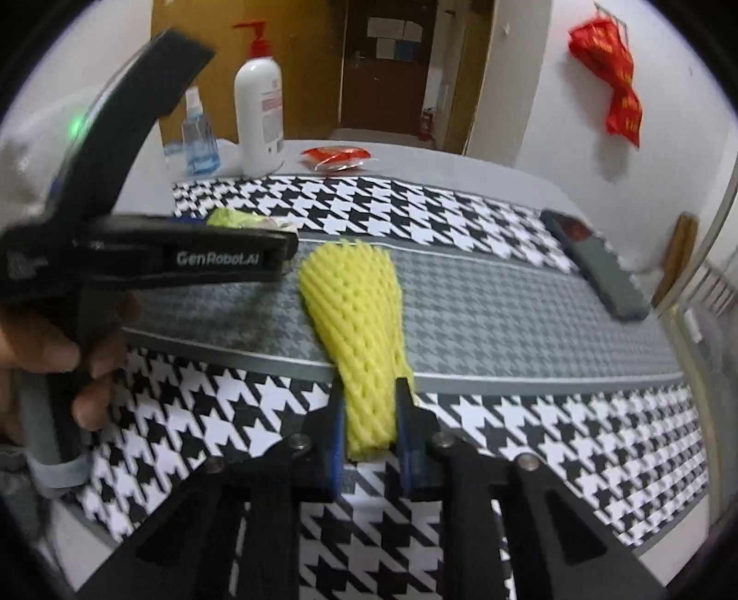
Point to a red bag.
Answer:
(608,78)

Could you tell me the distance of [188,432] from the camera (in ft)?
0.35

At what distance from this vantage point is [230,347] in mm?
142

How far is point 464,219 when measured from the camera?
0.820ft

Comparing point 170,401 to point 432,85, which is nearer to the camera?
point 170,401

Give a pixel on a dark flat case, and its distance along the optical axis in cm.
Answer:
(595, 267), 20.9 cm

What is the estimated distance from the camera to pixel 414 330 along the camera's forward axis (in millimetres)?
159

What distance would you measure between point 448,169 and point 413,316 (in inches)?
10.84

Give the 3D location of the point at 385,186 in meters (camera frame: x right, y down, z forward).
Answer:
(0.017, -0.135, 0.279)

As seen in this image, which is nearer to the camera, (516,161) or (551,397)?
(551,397)

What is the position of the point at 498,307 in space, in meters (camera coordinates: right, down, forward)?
(0.087, -0.005, 0.178)

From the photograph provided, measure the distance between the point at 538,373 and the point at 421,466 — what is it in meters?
0.12

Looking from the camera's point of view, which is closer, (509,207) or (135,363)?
(135,363)

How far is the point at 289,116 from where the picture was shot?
1539mm

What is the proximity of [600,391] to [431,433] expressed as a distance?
5.74 inches

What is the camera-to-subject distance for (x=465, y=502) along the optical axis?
0.05 metres

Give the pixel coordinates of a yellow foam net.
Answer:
[360, 323]

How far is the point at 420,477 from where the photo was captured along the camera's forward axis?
0.07 meters

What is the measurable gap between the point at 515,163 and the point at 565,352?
1.20 metres

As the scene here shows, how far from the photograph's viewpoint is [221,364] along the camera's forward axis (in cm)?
13.5
